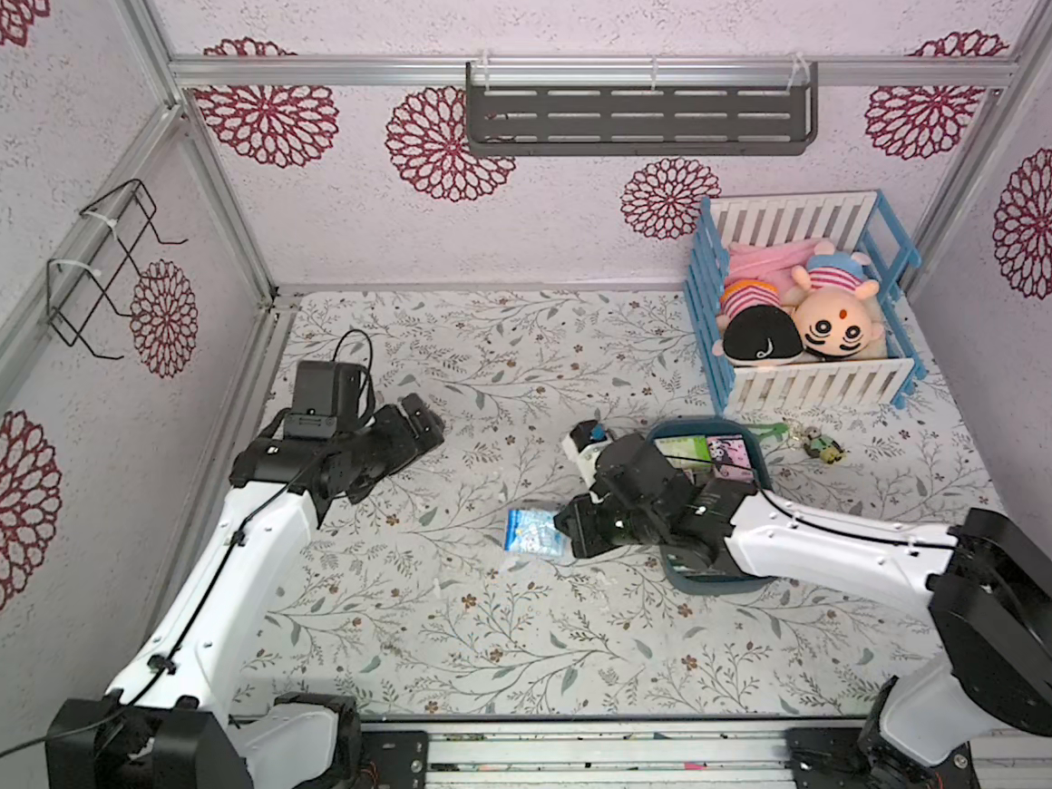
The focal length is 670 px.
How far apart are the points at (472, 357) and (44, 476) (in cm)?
59.5
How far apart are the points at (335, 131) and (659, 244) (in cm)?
58.2
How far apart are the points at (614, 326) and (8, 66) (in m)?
0.870
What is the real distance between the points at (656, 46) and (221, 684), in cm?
89.4
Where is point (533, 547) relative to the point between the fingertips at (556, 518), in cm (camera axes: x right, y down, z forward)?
-2.8, 3.5, -0.6
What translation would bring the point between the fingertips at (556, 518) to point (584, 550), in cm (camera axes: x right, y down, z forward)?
3.0, 0.9, -10.9
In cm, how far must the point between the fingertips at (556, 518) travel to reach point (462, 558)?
16.4
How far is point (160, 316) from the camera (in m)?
0.964
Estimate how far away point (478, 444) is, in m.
1.031
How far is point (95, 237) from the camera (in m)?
0.780
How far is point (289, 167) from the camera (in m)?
1.088
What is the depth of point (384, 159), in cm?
107.2
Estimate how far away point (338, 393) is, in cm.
63.9
